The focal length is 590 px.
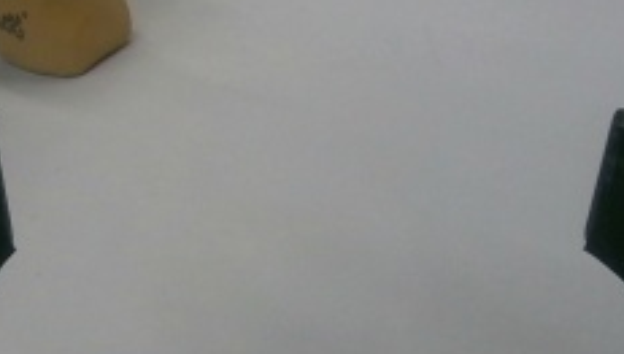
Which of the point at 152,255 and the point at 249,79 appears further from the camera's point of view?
the point at 249,79

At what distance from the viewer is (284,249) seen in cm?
20.4

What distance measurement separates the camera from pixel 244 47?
1.046 ft

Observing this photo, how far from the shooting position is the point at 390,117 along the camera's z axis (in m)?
0.259

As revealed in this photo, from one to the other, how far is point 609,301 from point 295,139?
129 mm

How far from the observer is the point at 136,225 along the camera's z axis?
21.8cm

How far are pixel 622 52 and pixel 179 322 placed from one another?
9.30 inches

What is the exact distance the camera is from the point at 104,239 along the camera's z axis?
21.3 cm

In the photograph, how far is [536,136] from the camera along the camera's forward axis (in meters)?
0.242

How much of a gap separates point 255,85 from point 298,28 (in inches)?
2.42

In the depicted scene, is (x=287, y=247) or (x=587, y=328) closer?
(x=587, y=328)

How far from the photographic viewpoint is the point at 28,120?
277 millimetres

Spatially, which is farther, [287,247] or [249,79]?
[249,79]

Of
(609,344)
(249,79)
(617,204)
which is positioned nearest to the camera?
(617,204)

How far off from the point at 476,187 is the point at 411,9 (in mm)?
155

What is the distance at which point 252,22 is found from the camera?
342 millimetres

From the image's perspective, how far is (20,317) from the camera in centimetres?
18.7

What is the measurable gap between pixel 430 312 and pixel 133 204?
0.388 feet

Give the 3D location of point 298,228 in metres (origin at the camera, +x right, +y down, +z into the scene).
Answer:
(-0.005, 0.018, 0.212)

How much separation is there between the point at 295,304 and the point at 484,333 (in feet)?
0.182

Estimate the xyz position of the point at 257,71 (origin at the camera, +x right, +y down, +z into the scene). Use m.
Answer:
(-0.028, -0.054, 0.297)

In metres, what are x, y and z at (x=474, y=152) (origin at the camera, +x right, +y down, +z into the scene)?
(0.063, -0.010, 0.237)

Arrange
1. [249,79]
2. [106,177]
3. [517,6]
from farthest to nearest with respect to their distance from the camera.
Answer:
[517,6], [249,79], [106,177]
